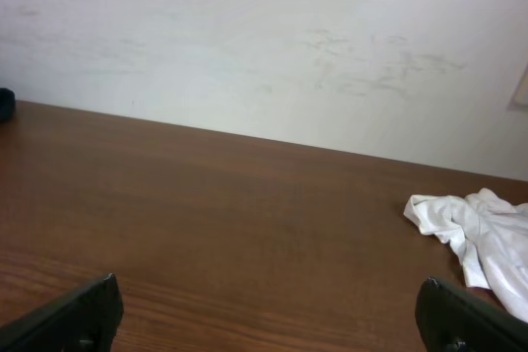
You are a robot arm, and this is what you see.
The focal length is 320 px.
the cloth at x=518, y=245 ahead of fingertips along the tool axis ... 25.1cm
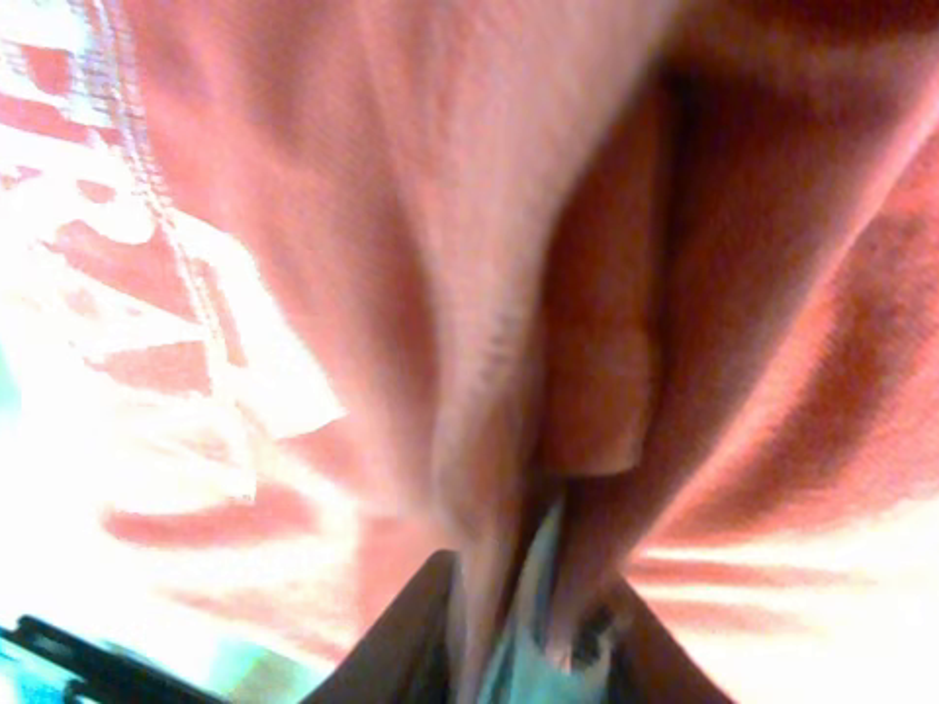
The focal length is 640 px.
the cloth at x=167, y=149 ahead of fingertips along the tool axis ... 7.4cm
